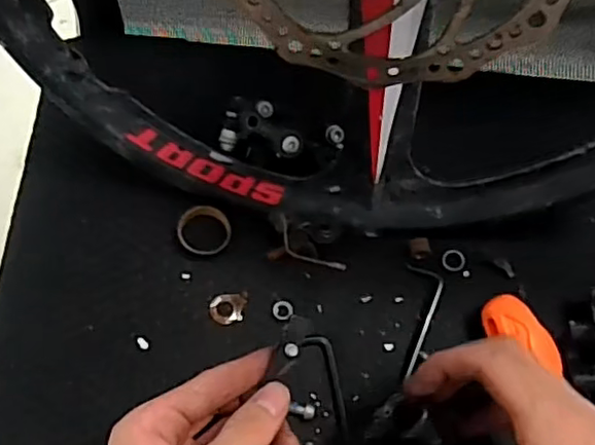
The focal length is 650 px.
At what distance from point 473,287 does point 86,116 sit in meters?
0.25

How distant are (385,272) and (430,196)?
56 millimetres

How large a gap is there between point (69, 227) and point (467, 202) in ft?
0.80

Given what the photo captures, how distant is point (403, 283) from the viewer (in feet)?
1.32

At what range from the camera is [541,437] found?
26.1cm

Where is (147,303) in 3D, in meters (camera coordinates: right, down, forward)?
(-0.089, 0.049, 0.378)

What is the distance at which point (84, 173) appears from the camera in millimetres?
413

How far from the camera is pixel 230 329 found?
14.95 inches

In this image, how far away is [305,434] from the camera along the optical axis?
0.36m

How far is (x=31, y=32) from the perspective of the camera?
0.34 meters

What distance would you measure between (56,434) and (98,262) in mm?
102

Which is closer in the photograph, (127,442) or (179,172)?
(127,442)

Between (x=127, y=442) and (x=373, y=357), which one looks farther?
(x=373, y=357)

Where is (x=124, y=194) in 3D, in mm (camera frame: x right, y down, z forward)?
(-109, -16, 407)

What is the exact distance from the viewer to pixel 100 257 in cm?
38.7

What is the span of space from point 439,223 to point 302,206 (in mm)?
86

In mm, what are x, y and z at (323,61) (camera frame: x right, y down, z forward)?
(12, -72, 300)

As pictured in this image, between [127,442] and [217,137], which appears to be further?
[217,137]

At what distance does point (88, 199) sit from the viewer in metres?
0.40

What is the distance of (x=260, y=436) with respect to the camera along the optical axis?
27.2 centimetres

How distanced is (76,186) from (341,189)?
0.546 ft
